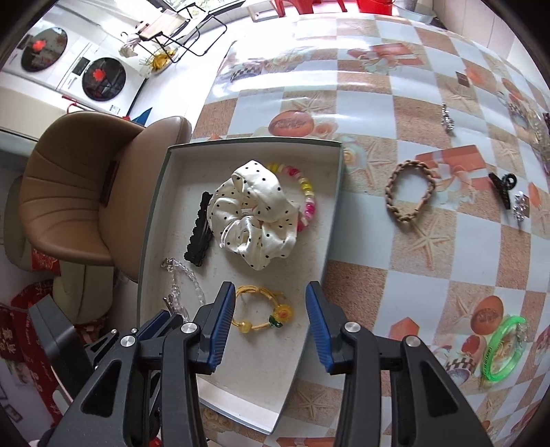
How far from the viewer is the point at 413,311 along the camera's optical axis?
148 millimetres

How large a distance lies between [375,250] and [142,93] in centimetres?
237.3

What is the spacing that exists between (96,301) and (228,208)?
1.41 metres

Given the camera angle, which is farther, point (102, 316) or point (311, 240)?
point (102, 316)

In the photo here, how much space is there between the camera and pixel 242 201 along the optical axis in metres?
0.19

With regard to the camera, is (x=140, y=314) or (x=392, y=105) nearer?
(x=392, y=105)

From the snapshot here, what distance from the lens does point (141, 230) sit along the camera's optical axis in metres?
0.47

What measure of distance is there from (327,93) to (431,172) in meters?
0.14

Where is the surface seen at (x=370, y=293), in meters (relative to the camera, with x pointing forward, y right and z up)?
(0.166, 0.088, -0.051)

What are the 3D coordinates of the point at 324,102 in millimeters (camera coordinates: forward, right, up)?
(200, 62, 150)

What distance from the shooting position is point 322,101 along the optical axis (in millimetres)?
201

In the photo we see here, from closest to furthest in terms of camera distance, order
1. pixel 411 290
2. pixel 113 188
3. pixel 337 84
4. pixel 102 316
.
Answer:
pixel 411 290 < pixel 337 84 < pixel 113 188 < pixel 102 316

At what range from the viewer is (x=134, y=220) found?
0.49 m

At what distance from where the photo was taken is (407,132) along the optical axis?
0.534ft

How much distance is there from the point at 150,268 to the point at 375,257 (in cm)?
25.8

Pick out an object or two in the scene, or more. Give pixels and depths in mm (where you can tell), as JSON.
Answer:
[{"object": "black snap clip", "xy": [201, 230], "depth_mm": 227}, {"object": "clear bead chain", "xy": [182, 279]}, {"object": "dotted cream scrunchie", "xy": [254, 213], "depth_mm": 170}, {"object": "grey-rimmed tray", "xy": [151, 220], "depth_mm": 233}, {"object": "braided tan bracelet", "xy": [409, 193]}, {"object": "green bangle", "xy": [502, 347]}]

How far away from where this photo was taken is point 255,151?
0.664 ft

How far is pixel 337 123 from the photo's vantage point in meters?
0.19
